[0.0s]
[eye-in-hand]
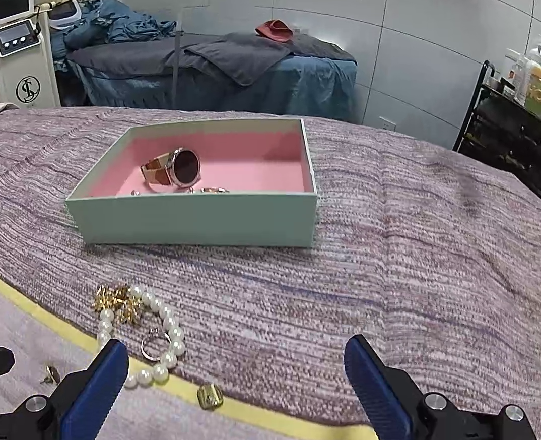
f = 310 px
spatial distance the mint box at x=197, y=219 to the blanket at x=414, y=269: 16.9 cm
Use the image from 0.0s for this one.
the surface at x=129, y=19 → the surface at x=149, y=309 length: 193.3 cm
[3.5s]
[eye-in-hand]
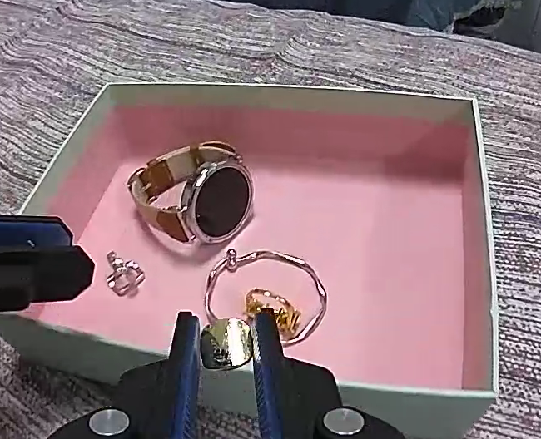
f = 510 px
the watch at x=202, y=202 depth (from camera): 22.9 cm
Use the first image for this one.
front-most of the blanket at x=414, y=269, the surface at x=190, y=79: the blanket at x=414, y=269
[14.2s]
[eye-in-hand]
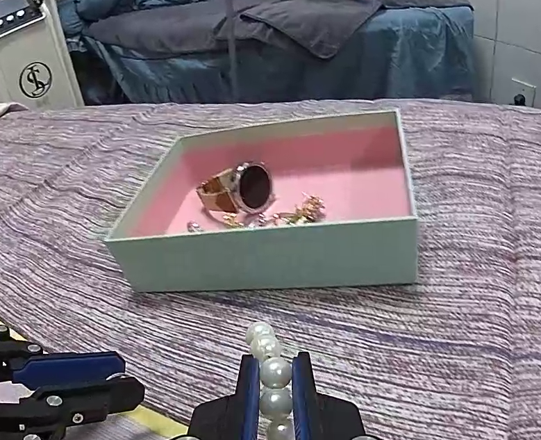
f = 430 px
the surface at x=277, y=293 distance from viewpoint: 26.3 cm
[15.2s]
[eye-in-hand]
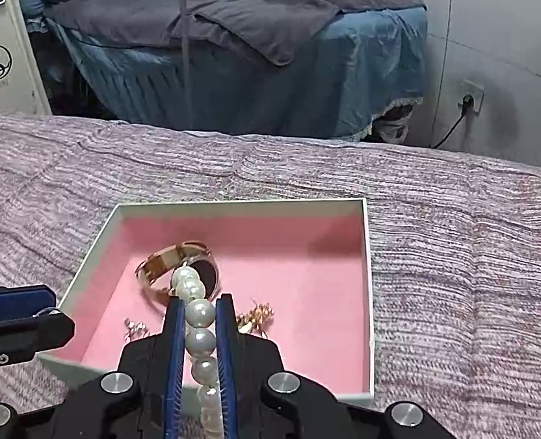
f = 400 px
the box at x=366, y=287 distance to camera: 23.4 cm
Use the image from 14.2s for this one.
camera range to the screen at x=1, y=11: 117.4 cm
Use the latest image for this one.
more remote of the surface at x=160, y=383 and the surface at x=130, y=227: the surface at x=130, y=227
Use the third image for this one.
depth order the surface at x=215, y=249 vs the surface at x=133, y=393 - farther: the surface at x=215, y=249
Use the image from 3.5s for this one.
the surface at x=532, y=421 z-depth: 17.2 cm
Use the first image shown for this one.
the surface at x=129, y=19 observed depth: 143.1 cm
